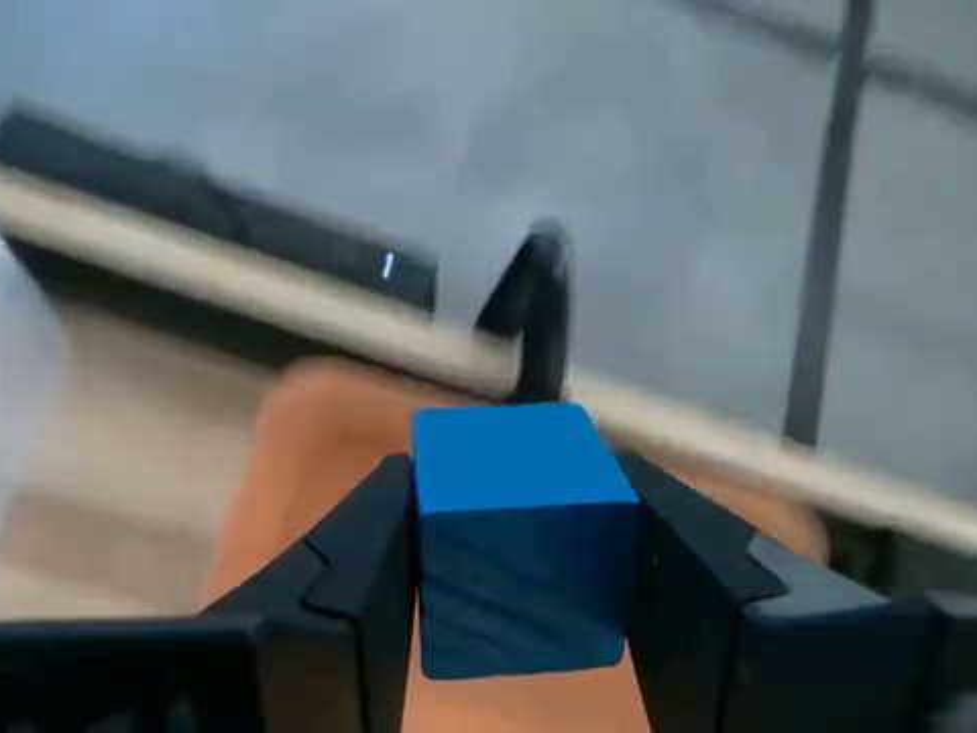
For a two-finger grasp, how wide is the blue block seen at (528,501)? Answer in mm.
roughly 28 millimetres
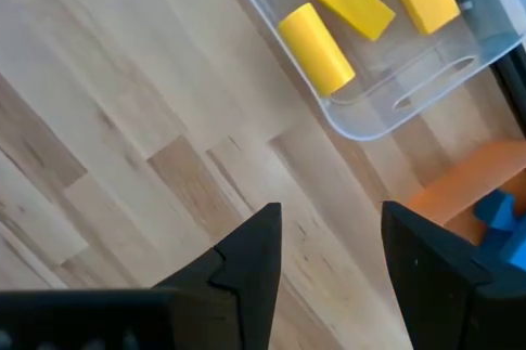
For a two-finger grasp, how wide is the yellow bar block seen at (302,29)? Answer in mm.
roughly 29 millimetres
